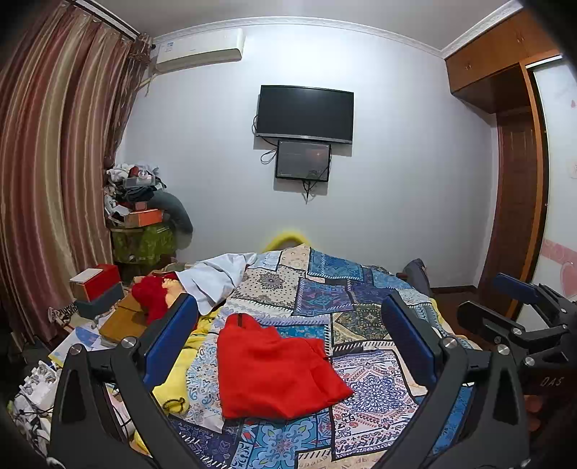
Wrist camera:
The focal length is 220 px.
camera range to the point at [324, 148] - 159 centimetres
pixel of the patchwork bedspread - [364, 393]
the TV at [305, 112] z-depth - 154 centimetres
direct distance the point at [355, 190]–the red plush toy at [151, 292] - 159 centimetres
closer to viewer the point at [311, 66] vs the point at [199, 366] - the point at [199, 366]
